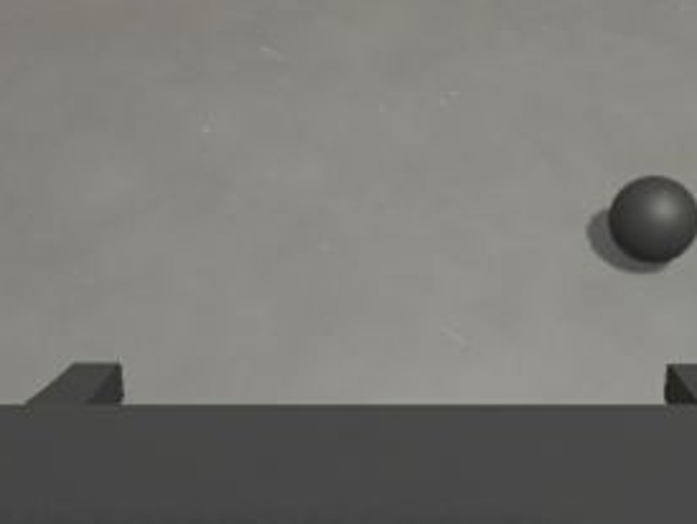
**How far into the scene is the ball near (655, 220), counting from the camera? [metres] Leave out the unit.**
0.352

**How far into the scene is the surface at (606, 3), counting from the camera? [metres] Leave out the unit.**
0.516

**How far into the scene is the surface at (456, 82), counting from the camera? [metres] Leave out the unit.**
0.470

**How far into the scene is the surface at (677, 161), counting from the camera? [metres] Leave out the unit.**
0.425

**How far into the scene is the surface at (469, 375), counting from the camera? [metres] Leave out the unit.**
0.349

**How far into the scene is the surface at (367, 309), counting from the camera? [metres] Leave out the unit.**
0.373

